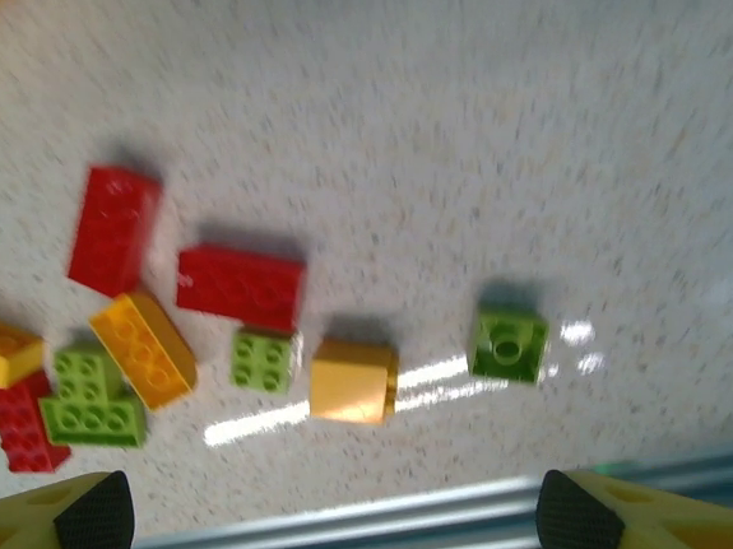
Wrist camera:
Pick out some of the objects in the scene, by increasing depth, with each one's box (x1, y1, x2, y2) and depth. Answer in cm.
- green toy block: [468, 308, 548, 383]; 23.6 cm
- yellow toy block: [310, 339, 398, 424]; 24.6 cm
- red toy block: [176, 245, 306, 332]; 25.0 cm
- red toy block: [68, 167, 162, 298]; 25.1 cm
- green toy block: [231, 329, 292, 394]; 26.6 cm
- yellow toy block: [91, 292, 196, 410]; 27.3 cm
- green toy block: [55, 343, 124, 404]; 28.6 cm
- green toy block: [40, 396, 147, 447]; 30.1 cm

